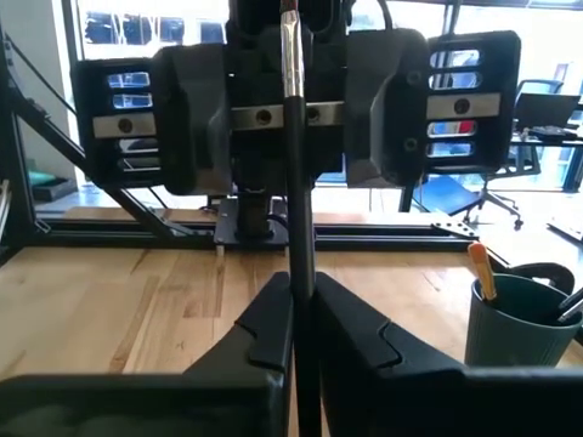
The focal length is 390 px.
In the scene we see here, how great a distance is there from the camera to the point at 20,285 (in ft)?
1.593

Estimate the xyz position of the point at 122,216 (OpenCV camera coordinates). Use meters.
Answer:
(-0.302, -0.003, 0.680)

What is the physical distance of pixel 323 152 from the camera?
178 mm

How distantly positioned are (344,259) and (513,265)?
9.50 inches

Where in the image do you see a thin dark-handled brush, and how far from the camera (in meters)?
(294, 182), 0.099 meters

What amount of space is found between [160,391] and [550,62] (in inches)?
173.62

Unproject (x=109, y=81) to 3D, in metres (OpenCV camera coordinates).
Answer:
(-0.083, -0.062, 0.174)

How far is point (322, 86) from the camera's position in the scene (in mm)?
175

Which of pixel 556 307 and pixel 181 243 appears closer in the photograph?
pixel 556 307

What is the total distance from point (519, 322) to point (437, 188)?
3411 millimetres

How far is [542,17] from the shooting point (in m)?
3.420

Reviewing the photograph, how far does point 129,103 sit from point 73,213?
620 millimetres

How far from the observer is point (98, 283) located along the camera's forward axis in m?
0.506

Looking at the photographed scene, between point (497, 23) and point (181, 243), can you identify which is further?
point (497, 23)

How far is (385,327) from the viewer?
7.2cm

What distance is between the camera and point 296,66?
10.2cm

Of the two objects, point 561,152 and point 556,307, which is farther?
point 561,152

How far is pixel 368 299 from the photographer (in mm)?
520
